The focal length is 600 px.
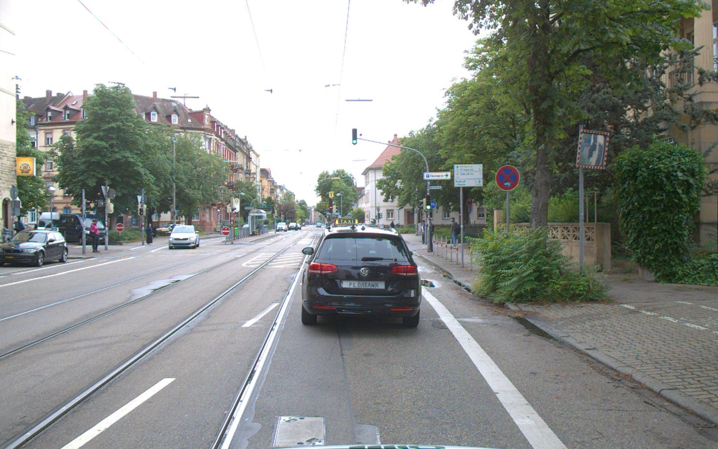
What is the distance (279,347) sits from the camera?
7675 millimetres

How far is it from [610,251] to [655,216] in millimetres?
3583

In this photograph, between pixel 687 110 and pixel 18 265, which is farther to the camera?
pixel 18 265

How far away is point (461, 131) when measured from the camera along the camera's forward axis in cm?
4041

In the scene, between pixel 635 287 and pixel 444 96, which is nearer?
pixel 635 287

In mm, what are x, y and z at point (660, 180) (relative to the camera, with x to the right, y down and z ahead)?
(6930, -902, 14137)

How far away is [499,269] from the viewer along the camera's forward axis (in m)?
13.4

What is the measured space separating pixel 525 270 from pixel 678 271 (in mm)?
4790

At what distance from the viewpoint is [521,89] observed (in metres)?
12.8

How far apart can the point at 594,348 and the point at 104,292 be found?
420 inches

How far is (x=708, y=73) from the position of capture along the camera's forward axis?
58.4ft

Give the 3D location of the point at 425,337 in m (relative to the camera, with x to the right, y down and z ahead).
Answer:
(0.84, 1.54, 8.38)

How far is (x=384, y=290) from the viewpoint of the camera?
806cm

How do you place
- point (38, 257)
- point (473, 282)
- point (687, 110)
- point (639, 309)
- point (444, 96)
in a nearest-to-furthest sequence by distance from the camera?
point (639, 309)
point (473, 282)
point (687, 110)
point (38, 257)
point (444, 96)

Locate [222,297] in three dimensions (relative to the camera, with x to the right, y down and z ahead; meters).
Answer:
(-2.99, 1.53, 12.66)

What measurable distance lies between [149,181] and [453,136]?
28823 millimetres

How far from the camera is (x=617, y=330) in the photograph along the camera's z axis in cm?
897

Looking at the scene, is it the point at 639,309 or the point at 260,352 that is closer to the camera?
the point at 260,352

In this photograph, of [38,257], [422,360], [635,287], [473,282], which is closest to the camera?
[422,360]

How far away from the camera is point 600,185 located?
68.5 feet

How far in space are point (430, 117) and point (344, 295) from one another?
1798 inches

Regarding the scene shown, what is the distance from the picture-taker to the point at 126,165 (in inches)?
2078

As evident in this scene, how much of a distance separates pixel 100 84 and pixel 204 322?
49.4 m
